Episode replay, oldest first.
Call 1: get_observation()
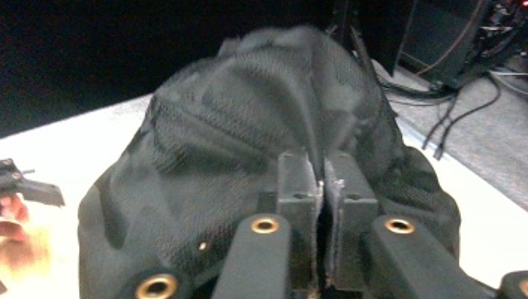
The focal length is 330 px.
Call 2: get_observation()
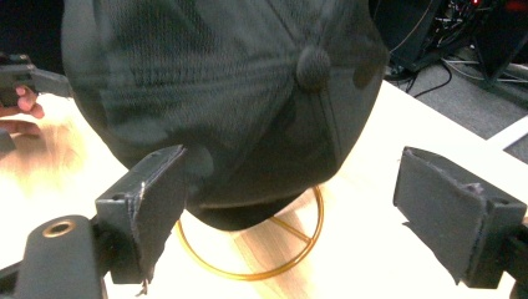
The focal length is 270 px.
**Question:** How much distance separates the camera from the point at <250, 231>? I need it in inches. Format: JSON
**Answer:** {"answer_in": 10.8}

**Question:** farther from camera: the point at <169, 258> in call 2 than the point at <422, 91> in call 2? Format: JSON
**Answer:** {"answer": false}

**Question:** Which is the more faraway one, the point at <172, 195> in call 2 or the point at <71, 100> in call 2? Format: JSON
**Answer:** {"answer": "point at <71, 100> in call 2"}

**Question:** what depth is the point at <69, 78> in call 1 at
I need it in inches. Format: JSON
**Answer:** {"answer_in": 40.1}

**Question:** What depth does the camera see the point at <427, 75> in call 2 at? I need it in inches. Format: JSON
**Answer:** {"answer_in": 62.3}

